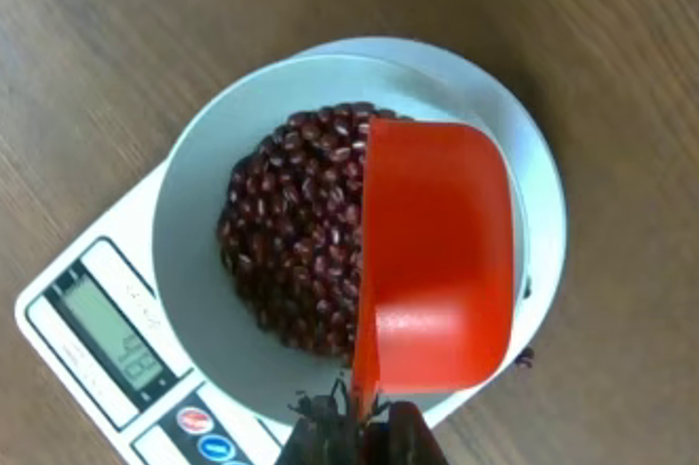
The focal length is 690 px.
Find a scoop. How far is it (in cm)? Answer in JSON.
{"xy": [438, 252], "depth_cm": 11.9}
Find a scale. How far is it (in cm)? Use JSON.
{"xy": [199, 449], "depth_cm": 28.5}
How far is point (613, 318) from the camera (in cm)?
29.1
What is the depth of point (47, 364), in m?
0.294
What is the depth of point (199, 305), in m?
0.232
